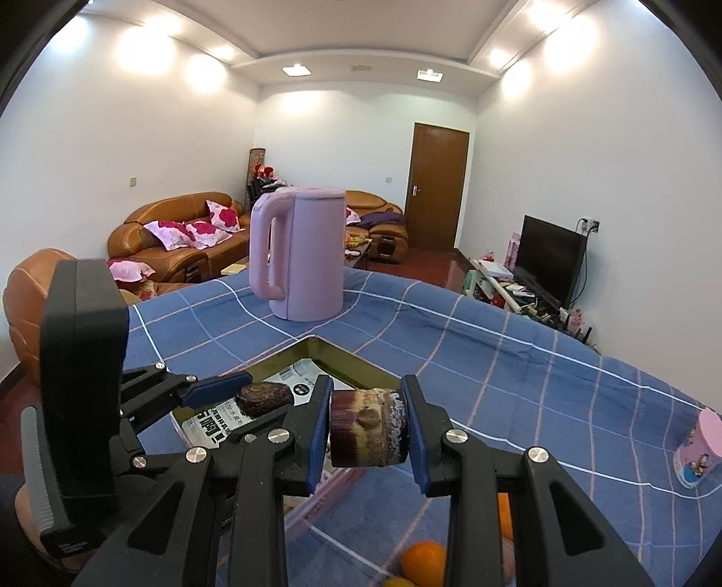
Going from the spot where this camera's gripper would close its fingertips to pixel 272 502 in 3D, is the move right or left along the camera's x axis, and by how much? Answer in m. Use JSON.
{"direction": "left", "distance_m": 0.022}

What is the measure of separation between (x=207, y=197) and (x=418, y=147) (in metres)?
3.08

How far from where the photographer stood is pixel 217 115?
2644 mm

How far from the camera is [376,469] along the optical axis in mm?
223

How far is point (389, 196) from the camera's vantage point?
157.77 inches

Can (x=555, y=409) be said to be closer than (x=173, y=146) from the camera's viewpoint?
Yes

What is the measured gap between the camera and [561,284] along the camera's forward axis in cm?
133.7

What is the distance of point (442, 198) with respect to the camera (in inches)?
156.32

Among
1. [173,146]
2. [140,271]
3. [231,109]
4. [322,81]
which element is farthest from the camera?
[322,81]

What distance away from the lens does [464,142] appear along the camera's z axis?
3556 mm

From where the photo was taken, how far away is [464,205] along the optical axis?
13.035ft

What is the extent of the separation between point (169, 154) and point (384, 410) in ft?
11.26

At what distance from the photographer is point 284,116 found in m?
3.52

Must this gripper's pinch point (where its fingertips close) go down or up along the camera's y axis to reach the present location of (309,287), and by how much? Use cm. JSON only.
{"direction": "up", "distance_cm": 7.4}

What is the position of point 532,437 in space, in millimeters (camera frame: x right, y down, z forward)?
(197, 148, 256)

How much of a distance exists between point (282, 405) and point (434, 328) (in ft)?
1.03

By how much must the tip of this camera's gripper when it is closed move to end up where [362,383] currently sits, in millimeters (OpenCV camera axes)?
(-3, 47, 185)

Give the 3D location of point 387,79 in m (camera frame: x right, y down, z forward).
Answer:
(0.355, -3.524, 3.115)

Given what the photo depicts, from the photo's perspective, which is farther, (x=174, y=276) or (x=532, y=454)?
(x=174, y=276)

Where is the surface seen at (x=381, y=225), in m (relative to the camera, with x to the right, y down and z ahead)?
(0.224, -1.070, 3.361)

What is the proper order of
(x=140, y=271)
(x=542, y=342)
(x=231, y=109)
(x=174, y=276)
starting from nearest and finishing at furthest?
(x=542, y=342) < (x=140, y=271) < (x=174, y=276) < (x=231, y=109)

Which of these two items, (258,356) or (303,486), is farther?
(258,356)

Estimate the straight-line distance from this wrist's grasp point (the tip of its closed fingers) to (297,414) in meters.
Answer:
0.05

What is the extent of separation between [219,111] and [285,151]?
134.1cm

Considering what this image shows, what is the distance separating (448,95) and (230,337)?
4.72m

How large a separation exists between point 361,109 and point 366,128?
329 millimetres

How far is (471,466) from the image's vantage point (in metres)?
0.06
